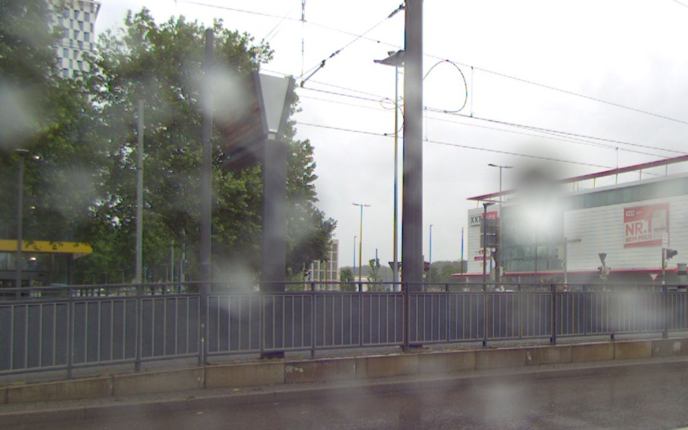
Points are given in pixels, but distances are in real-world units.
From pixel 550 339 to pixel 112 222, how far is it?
32.5 meters

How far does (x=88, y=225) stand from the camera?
123 ft

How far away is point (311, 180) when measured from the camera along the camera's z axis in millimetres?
41108

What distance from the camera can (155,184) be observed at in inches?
1509

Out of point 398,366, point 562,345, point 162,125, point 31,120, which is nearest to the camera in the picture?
point 398,366

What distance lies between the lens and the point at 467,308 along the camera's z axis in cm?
966

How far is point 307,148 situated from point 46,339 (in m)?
34.1

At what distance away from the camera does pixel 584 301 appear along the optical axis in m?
10.8

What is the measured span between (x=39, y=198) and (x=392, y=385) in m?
27.5

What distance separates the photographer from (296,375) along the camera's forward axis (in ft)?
26.8

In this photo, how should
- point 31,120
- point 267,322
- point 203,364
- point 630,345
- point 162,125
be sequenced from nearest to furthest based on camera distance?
point 203,364 < point 267,322 < point 630,345 < point 31,120 < point 162,125

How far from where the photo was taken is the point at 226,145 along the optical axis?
982 cm

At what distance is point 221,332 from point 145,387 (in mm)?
1065

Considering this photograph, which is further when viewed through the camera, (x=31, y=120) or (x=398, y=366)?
(x=31, y=120)

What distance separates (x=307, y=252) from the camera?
5775 cm

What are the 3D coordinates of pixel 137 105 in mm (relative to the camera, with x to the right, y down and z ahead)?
(-2371, -1200, 7959)

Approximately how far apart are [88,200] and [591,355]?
32.1 m

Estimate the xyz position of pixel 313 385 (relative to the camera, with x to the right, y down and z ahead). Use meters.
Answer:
(-0.36, 1.98, 7.86)

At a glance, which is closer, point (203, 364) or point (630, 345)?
point (203, 364)

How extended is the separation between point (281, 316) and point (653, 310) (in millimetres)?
7307

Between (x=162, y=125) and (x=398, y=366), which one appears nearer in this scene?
(x=398, y=366)

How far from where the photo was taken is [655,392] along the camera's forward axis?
452 inches

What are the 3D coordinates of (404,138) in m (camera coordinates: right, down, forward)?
(0.92, -1.10, 9.94)
